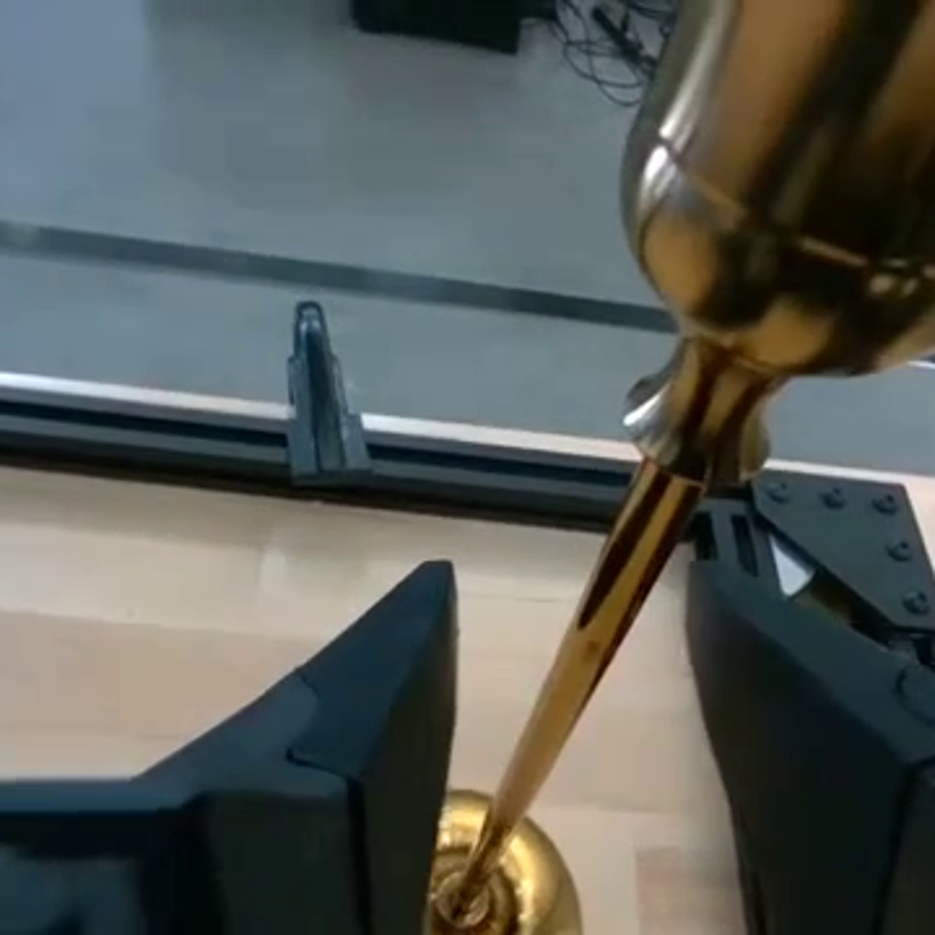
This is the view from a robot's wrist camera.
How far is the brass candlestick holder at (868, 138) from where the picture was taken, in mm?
51
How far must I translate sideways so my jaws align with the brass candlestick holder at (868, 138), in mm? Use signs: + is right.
+11
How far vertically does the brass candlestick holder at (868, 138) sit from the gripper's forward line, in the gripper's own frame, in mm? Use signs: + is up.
+56
